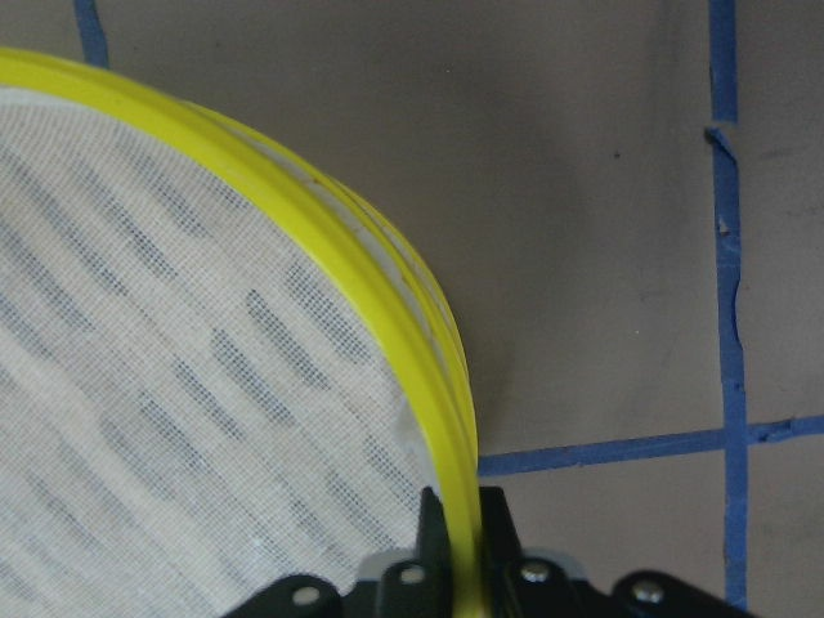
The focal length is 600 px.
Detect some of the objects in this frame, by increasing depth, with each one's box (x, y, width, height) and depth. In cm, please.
1. blue tape: [709, 0, 29, 122], 22.8 cm
2. blue tape: [73, 0, 36, 68], 23.3 cm
3. blue tape: [707, 127, 41, 482], 23.9 cm
4. blue tape: [479, 415, 345, 63], 26.2 cm

